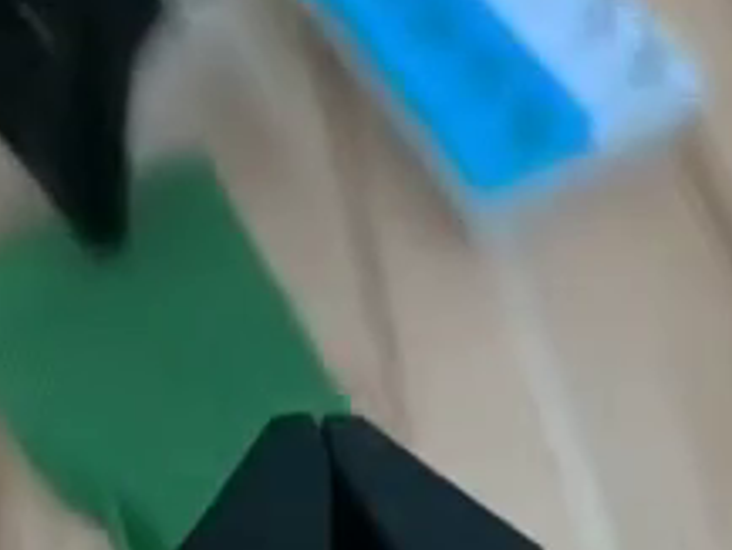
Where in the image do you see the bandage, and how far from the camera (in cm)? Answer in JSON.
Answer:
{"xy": [133, 369], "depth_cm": 33.4}

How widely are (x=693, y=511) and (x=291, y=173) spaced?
16.5cm

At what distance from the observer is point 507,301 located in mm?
361

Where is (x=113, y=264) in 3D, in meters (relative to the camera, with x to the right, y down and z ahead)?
(-0.084, -0.003, 0.353)

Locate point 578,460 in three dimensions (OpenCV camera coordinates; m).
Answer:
(0.061, 0.055, 0.334)

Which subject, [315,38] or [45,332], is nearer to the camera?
[45,332]

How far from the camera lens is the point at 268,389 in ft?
1.102

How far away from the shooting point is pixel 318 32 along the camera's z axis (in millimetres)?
414

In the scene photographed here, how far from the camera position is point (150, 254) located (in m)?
0.357

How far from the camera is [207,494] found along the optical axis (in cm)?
31.7

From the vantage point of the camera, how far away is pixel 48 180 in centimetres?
32.5

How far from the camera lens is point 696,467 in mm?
337

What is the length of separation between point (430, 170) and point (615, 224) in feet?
0.209

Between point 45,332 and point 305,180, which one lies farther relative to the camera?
point 305,180

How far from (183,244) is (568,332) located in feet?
0.415

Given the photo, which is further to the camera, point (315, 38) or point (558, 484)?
point (315, 38)

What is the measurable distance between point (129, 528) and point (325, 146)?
0.151 metres

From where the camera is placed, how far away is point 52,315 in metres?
0.341
